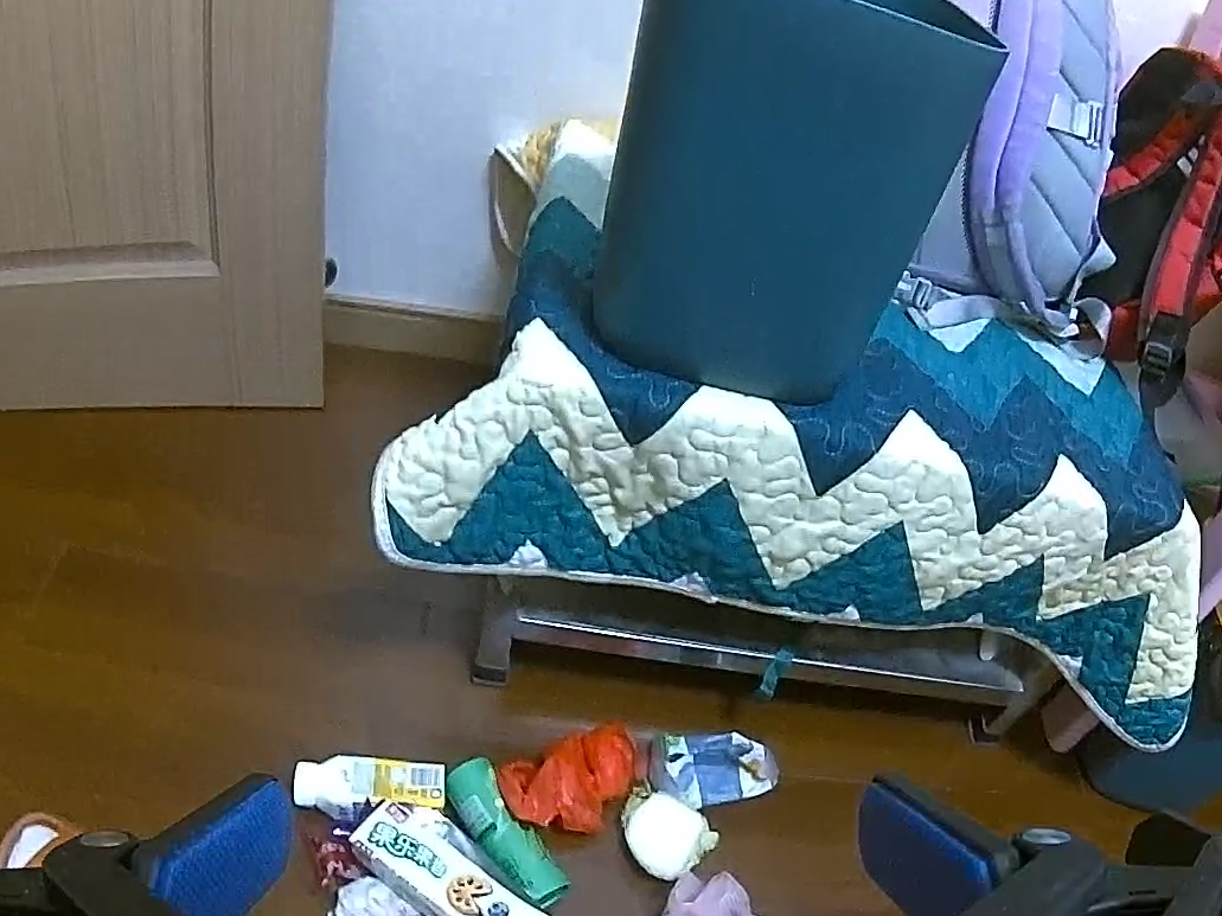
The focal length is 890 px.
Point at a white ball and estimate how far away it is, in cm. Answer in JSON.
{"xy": [664, 836], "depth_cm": 76.9}
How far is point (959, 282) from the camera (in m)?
0.77
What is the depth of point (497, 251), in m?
1.06
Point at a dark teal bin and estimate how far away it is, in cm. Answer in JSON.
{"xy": [784, 171], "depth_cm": 46.9}
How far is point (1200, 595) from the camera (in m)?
0.70
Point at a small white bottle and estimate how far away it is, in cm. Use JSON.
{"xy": [368, 779], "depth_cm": 73.6}
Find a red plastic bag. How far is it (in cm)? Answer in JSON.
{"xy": [575, 774], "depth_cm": 75.3}
